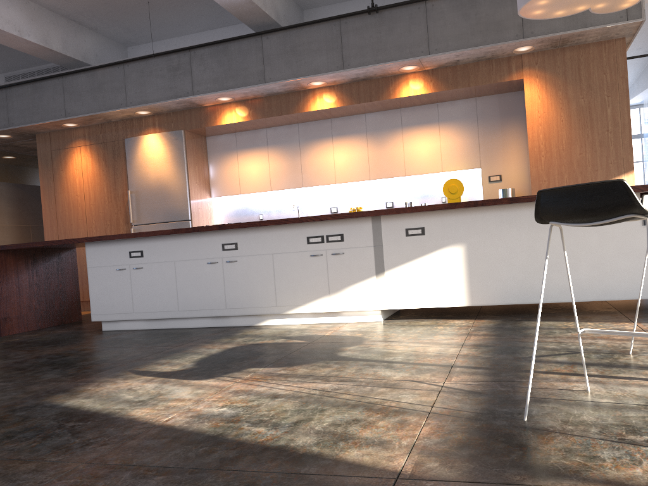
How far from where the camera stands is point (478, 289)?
4.59 meters

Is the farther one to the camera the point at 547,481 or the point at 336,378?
the point at 336,378

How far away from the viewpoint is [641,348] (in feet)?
9.98

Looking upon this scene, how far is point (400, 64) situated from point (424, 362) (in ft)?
14.3

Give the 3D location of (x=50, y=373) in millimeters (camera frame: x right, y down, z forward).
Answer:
(-1920, 766, 3624)

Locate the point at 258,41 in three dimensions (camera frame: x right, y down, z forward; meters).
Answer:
(-1.09, -2.60, 6.82)

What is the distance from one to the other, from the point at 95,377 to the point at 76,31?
237 inches

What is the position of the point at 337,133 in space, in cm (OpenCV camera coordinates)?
(-14, -167, 766)

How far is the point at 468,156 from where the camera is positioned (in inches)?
282

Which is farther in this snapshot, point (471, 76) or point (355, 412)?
point (471, 76)

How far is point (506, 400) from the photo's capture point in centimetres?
228

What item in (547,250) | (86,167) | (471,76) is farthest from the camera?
(86,167)

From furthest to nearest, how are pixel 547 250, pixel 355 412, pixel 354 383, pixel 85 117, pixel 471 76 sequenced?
pixel 85 117 > pixel 471 76 > pixel 354 383 > pixel 355 412 > pixel 547 250

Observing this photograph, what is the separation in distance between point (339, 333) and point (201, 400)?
182cm

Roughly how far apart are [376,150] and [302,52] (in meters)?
1.60

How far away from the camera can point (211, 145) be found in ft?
27.0

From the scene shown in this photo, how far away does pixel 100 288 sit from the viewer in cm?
567

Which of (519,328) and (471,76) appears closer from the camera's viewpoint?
(519,328)

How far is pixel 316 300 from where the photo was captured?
5.00 meters

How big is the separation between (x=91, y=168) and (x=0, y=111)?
1466 mm

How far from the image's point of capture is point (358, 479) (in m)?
1.62

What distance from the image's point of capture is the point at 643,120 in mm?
14178

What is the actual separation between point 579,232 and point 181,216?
5.32 meters
